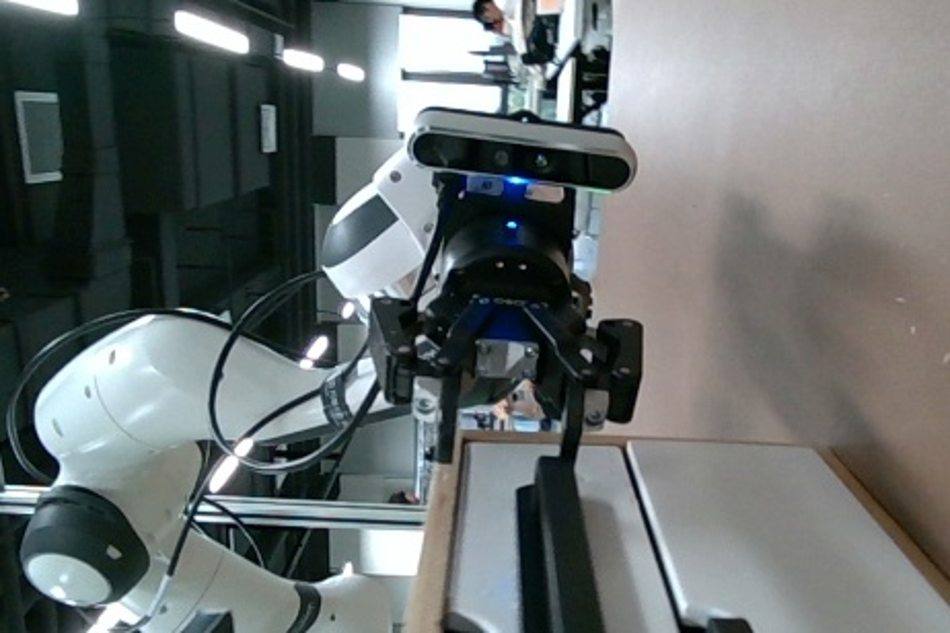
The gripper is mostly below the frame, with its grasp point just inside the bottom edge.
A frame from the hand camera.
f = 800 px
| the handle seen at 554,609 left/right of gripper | right |
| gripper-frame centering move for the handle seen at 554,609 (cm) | 1.8 to the right / 2.1 down |
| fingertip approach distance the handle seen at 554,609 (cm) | 5.5 |
